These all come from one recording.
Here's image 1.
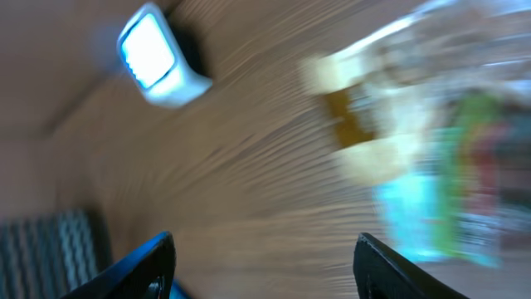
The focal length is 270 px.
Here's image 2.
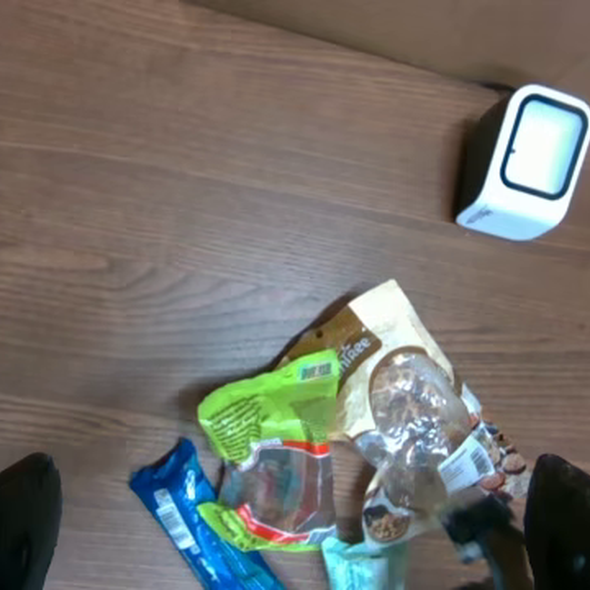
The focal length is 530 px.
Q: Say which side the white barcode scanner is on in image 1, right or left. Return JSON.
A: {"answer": "left"}
